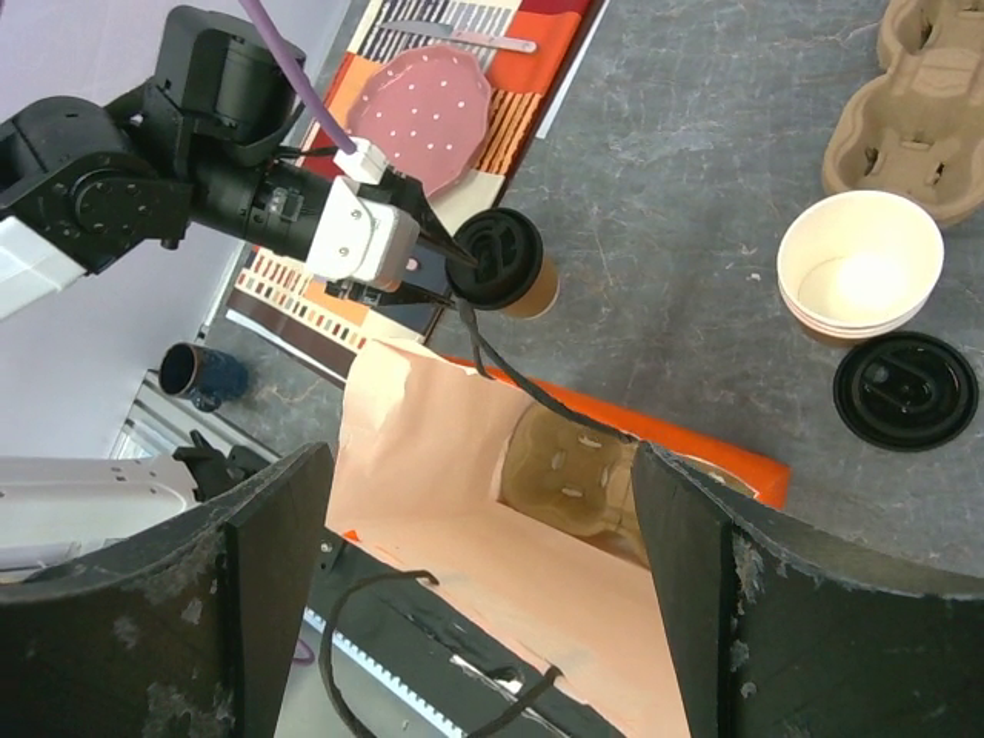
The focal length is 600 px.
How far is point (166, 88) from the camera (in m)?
0.32
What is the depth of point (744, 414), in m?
0.49
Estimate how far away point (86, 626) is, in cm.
5.8
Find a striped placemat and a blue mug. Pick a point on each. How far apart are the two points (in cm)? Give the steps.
Striped placemat: pixel (305, 322), depth ≈ 71.0 cm
Blue mug: pixel (203, 375), depth ≈ 67.2 cm
Gap in the image plane ≈ 12.1 cm
Depth gap = 71.0 - 67.2 = 3.8 cm
Straight-line distance = √(gap in the image plane² + depth gap²) = √(12.1² + 3.8²) = 12.7 cm
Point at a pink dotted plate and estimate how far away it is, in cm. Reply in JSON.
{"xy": [422, 108], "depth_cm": 68.0}
